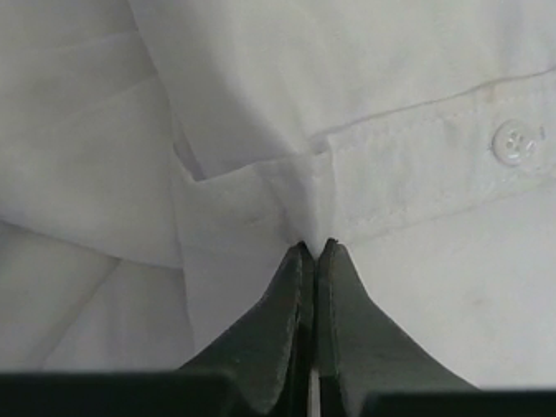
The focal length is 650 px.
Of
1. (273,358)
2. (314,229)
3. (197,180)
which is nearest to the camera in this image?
(273,358)

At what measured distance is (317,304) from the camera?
0.107m

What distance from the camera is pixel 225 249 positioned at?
0.176 m

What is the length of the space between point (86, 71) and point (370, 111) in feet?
0.283

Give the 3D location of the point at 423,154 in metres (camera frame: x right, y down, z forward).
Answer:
(0.039, -0.015, 0.172)

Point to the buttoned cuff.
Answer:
(513, 137)

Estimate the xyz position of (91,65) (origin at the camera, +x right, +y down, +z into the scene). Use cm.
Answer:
(-5.5, -4.3, 19.4)

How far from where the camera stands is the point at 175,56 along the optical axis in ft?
0.544

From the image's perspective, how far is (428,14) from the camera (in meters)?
0.170

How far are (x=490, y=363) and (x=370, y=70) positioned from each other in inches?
3.54

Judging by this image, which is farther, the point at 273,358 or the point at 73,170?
the point at 73,170

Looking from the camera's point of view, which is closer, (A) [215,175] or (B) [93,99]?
(A) [215,175]

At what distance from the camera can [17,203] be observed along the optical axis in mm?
192

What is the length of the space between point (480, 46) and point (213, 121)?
7.7 centimetres

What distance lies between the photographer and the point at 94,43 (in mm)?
193

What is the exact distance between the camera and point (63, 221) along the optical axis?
195 mm

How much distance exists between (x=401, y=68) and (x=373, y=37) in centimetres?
1.1

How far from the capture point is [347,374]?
0.252 feet
